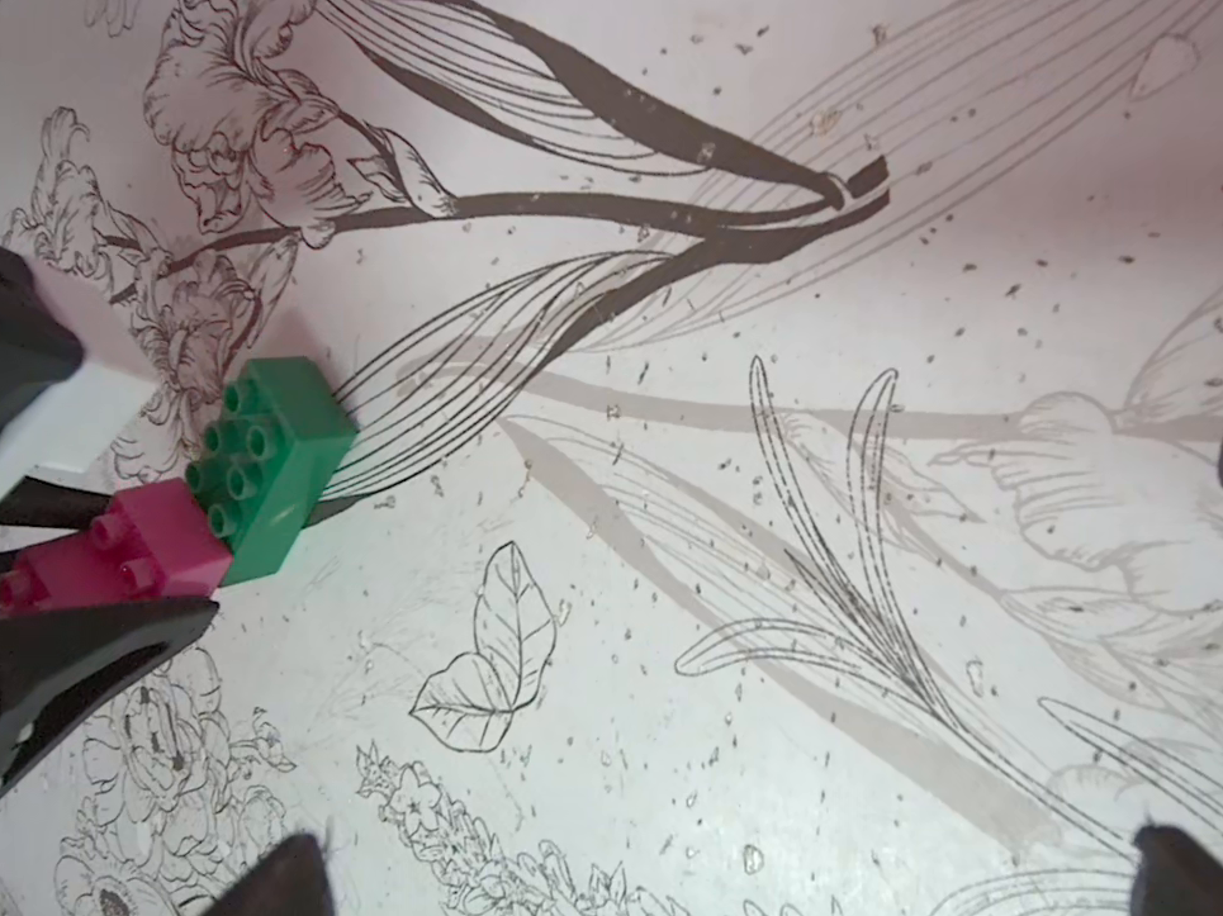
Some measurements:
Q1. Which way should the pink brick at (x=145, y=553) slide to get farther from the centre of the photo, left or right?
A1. Left

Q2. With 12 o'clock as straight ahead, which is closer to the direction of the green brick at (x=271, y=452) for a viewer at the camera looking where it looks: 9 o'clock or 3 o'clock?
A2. 9 o'clock

